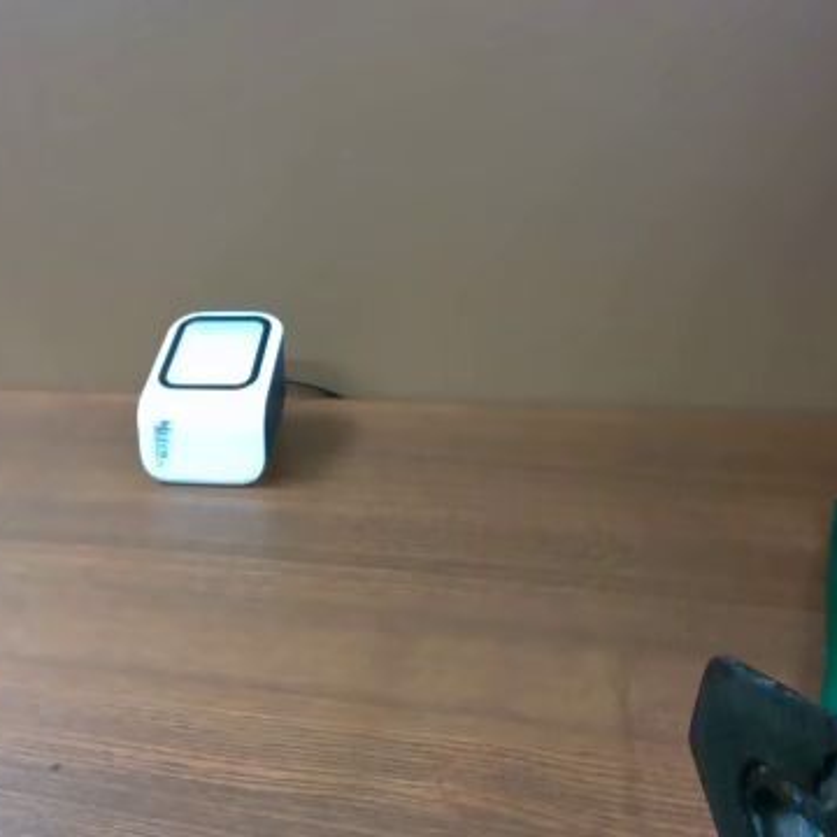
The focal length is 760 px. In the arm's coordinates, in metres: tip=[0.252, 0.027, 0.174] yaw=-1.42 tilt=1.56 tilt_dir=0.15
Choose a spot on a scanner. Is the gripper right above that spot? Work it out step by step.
Scanner: at (212, 401)
Going straight down, the gripper lands: below the image
Gap right in the image ≈ -0.088 m
Gap up in the image ≈ 0.392 m
Image right, in the arm's axes = (cos(yaw), sin(yaw)) = (cos(-1.42), sin(-1.42)) = (0.150, -0.989)
Image up, in the arm's axes = (-sin(yaw), cos(yaw)) = (0.989, 0.150)
Move = gap right × image right + gap up × image up = -0.088 × (0.150, -0.989) + 0.392 × (0.989, 0.150) = (0.374, 0.146) m
Goal = tip + move = (0.252, 0.027) + (0.374, 0.146) = (0.626, 0.173) m
Distance to move = √(0.374² + 0.146²) = 0.401 m
Lined up (within 0.02 m)? 0.401 ≥ 0.02, so no
